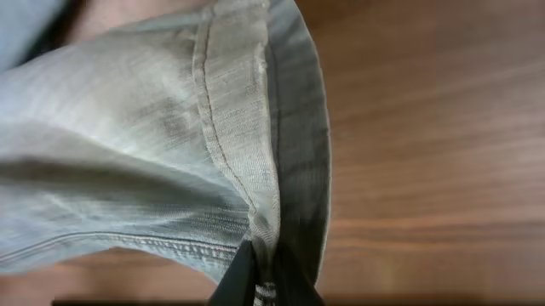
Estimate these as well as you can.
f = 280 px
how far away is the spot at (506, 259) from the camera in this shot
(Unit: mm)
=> 230
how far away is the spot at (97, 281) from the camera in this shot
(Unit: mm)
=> 450
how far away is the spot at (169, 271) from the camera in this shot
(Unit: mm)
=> 376
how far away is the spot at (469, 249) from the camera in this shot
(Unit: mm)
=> 234
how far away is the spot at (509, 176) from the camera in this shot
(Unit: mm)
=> 196
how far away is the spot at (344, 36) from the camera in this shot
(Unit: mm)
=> 181
